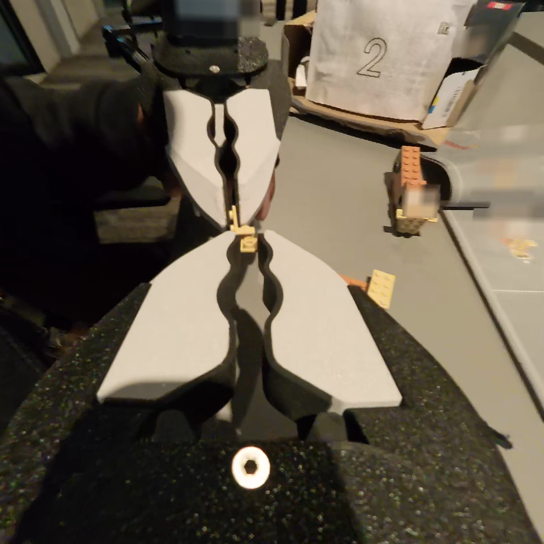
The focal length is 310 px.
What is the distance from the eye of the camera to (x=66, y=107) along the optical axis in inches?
10.00

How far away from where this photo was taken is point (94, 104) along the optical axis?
0.25m

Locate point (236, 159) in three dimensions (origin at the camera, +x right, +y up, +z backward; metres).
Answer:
(-0.020, 0.059, -0.157)

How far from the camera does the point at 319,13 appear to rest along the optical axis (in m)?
0.37

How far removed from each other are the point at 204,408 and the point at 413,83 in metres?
0.44

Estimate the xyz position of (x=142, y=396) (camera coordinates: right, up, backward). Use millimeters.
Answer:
(-27, -26, -63)

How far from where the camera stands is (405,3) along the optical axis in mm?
331

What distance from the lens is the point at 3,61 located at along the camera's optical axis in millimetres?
541

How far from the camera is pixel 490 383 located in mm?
216

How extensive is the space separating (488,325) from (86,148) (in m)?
0.36

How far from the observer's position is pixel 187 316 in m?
0.08

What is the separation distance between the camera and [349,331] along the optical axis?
8.2 centimetres

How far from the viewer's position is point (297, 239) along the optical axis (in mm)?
283

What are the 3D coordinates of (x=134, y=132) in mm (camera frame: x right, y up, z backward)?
(-121, 122, -252)

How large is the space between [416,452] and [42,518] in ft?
0.20
